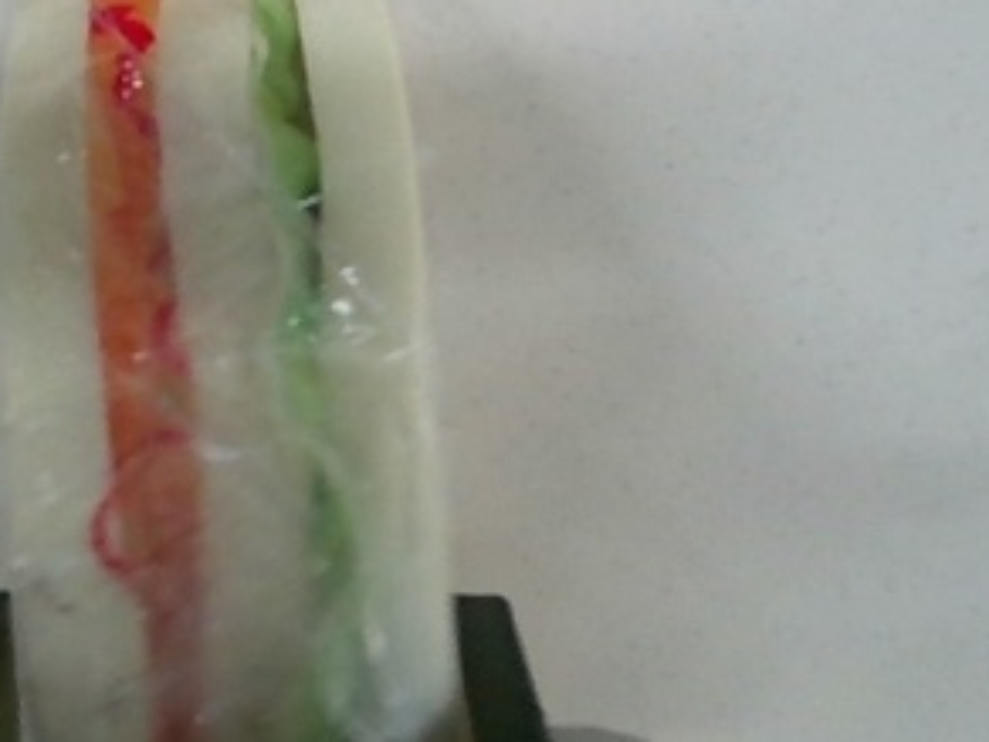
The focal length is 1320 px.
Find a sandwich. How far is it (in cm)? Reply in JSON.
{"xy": [225, 486], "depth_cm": 13.5}
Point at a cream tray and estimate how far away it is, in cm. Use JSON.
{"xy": [868, 79], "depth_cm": 17.8}
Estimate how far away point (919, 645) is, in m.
0.201
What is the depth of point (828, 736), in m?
0.207
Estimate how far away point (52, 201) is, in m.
0.141
